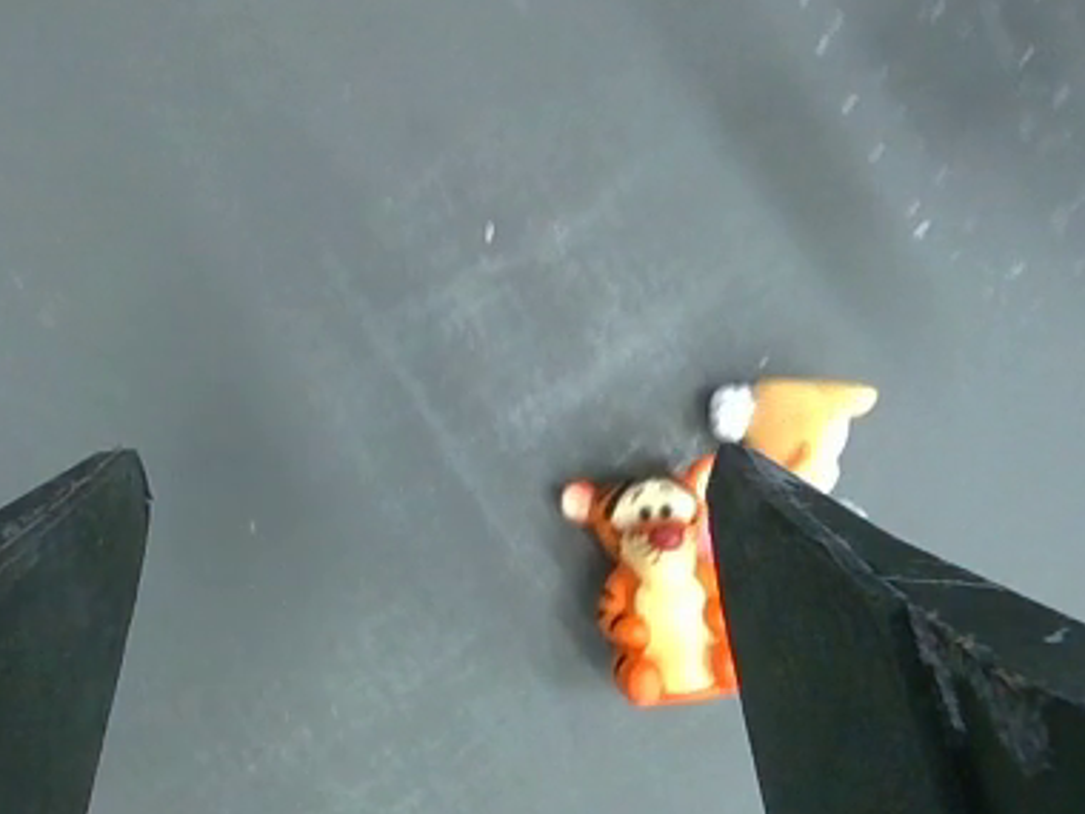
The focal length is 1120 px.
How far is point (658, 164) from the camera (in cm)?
25.9
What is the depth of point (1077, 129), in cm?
28.7
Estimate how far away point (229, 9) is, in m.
0.239
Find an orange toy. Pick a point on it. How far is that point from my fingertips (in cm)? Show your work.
Where the fingertips would meet: pixel (421, 479), depth ≈ 14.9 cm
Orange toy: pixel (658, 612), depth ≈ 22.9 cm
Ahead = object depth − fingertip depth = 22.9 − 14.9 = 8.0 cm
Right of the fingertips ≈ 4.9 cm
Down from the fingertips ≈ 3.8 cm
Total distance = √(ahead² + right² + down²) = √(8.0² + 4.9² + 3.8²) = 10.1 cm
